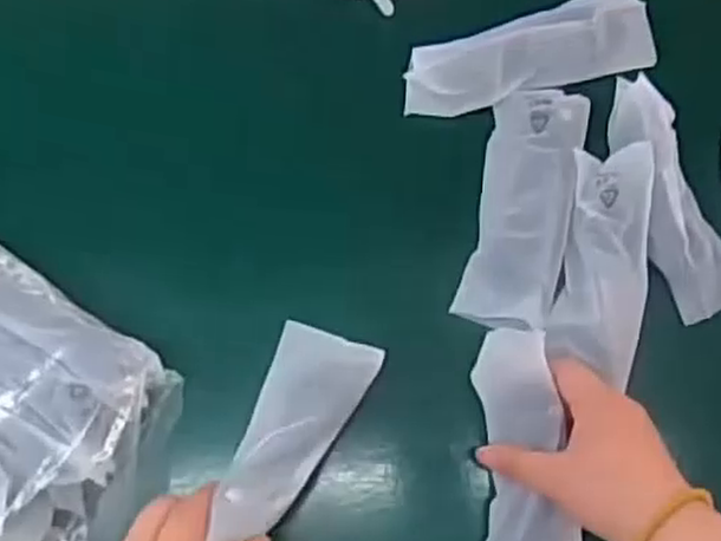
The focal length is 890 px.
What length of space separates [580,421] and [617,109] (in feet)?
0.637

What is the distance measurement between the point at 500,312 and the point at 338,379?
0.334 ft

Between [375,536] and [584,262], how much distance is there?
0.212 m

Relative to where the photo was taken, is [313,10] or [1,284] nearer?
[1,284]

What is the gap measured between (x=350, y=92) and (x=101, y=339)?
36.6 cm

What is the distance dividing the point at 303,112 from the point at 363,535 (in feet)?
1.297

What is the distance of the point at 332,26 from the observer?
0.767 metres

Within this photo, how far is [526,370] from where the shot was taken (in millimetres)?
487

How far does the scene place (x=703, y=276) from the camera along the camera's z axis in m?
0.509

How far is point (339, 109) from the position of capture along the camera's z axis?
788 millimetres

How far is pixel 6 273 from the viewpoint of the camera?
51.4 cm

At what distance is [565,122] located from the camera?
0.526m

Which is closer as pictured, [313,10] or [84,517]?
[84,517]

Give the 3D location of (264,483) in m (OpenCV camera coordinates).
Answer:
(-0.051, 0.115, 0.472)

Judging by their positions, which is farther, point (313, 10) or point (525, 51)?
point (313, 10)

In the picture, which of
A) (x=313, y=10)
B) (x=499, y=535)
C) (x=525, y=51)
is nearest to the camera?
(x=499, y=535)

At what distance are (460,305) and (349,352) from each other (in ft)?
0.235

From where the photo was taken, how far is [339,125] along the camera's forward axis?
0.788 m

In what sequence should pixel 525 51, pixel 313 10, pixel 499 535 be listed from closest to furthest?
pixel 499 535
pixel 525 51
pixel 313 10

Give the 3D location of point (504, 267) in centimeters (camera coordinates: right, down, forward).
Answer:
(8.5, -0.1, 52.2)

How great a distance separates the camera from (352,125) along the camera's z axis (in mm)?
786

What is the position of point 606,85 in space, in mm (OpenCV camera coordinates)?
(149, -111, 539)

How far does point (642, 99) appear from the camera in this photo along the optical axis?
20.29 inches
